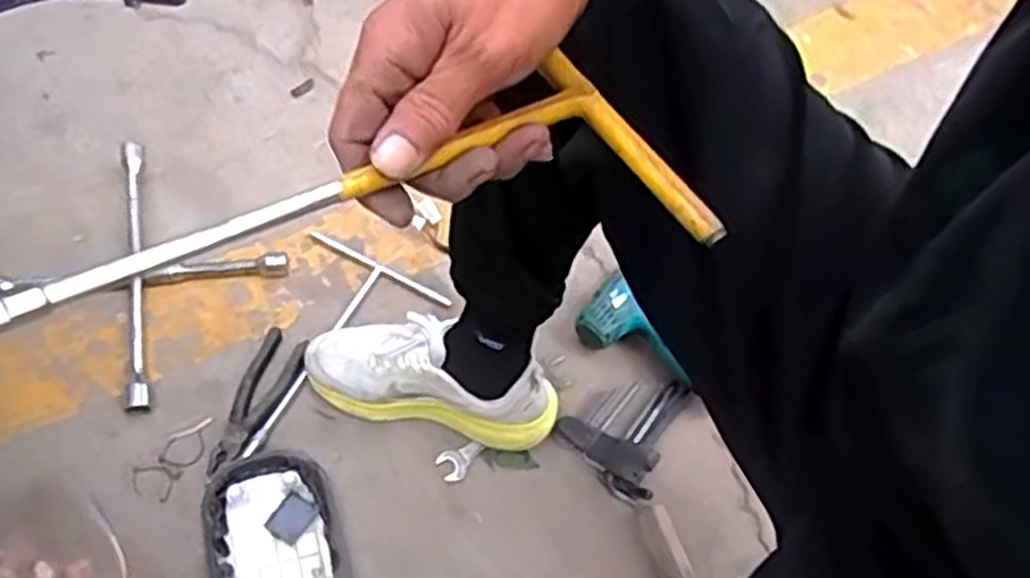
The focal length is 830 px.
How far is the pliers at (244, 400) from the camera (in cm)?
90.5
